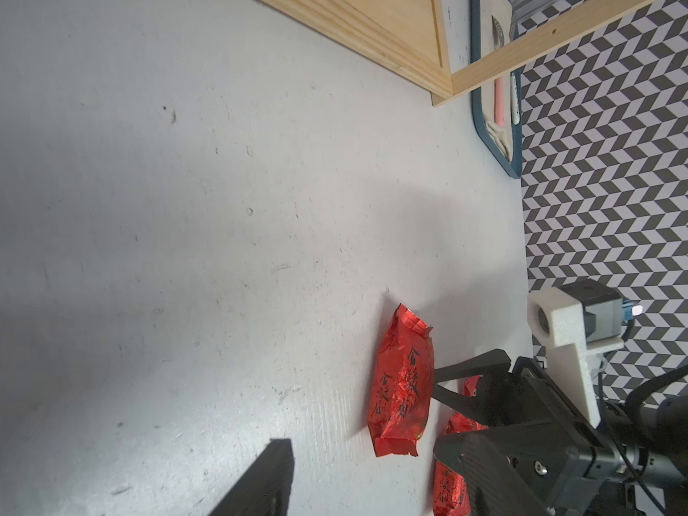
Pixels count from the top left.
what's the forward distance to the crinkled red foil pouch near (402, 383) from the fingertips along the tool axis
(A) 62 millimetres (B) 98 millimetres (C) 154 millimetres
B
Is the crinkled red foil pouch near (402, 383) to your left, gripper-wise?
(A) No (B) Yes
A
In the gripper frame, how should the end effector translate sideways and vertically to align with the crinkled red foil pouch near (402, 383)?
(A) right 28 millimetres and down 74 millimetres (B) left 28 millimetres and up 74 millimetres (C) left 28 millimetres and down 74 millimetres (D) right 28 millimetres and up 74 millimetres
A
